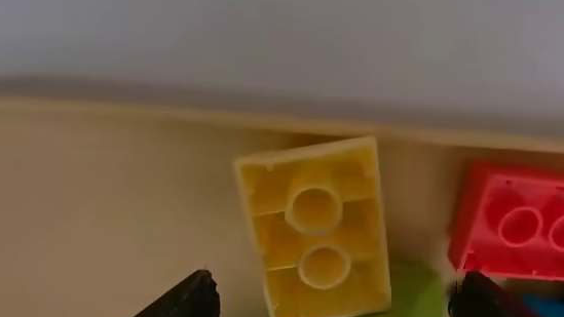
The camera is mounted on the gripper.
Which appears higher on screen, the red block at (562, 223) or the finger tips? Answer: the red block at (562, 223)
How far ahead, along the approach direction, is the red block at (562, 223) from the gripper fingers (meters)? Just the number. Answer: 0.025
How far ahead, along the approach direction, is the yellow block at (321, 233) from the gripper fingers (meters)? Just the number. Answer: 0.008
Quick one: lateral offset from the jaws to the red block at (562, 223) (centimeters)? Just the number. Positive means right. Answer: +6.6
